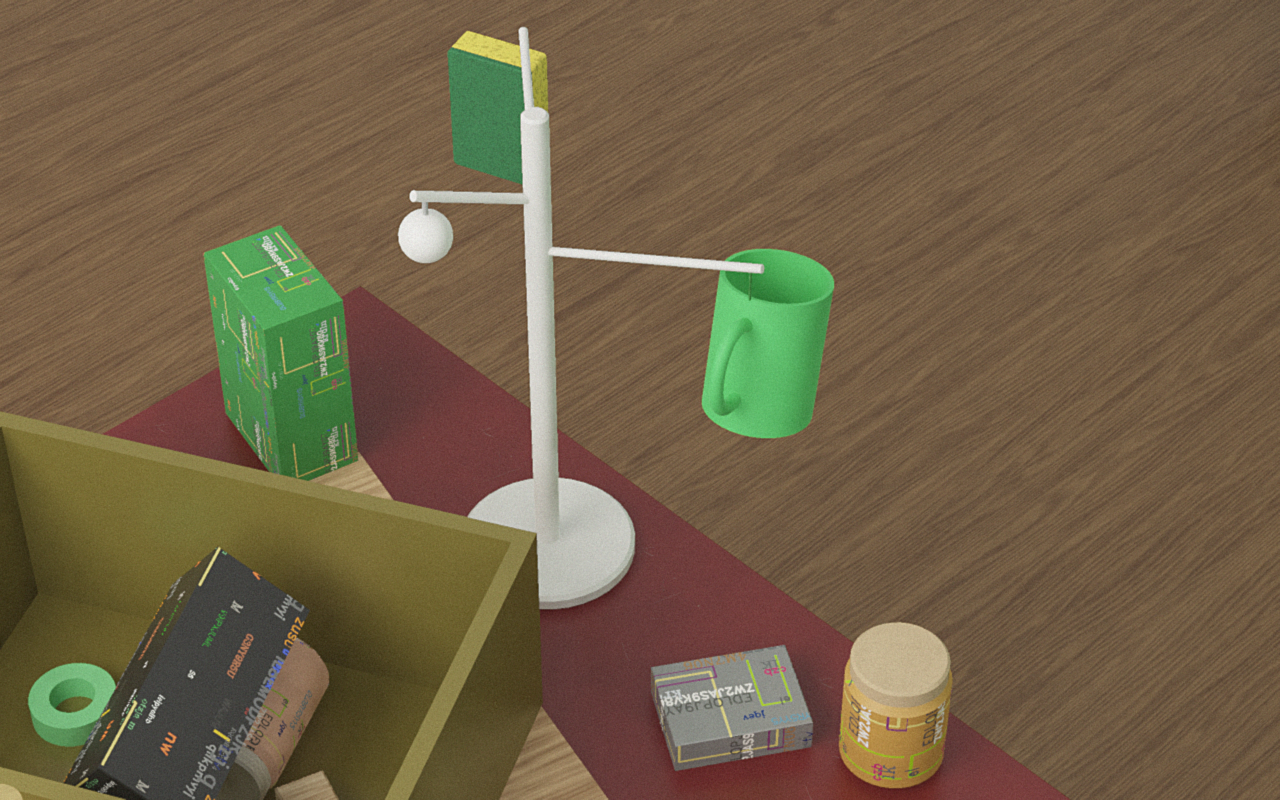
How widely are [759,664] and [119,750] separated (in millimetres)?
464

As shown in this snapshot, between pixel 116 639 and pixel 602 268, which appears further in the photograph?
pixel 602 268

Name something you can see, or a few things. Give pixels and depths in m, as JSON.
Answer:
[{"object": "box", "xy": [282, 355], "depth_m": 1.925}, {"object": "ball", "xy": [425, 236], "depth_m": 1.685}]

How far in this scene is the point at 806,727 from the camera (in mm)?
1808

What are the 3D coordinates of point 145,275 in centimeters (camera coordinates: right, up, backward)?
(-64.8, 16.3, -344.1)

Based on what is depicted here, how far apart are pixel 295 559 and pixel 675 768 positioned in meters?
0.299

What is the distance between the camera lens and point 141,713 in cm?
164.0

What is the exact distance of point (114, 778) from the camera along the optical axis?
5.284 ft

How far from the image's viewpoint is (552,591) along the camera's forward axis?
191.5 cm

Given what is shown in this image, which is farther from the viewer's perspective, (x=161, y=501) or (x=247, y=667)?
(x=161, y=501)

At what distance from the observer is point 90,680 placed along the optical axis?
1838 millimetres

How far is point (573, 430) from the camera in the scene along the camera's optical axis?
3.221 m

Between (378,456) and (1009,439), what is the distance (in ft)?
4.399

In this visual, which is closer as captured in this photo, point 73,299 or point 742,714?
point 742,714

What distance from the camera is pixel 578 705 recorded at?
1853 mm

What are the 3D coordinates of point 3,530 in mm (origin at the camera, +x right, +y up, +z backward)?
(-449, -92, -1850)

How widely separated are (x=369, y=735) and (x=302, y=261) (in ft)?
1.203

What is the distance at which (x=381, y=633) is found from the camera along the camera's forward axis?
183.5cm
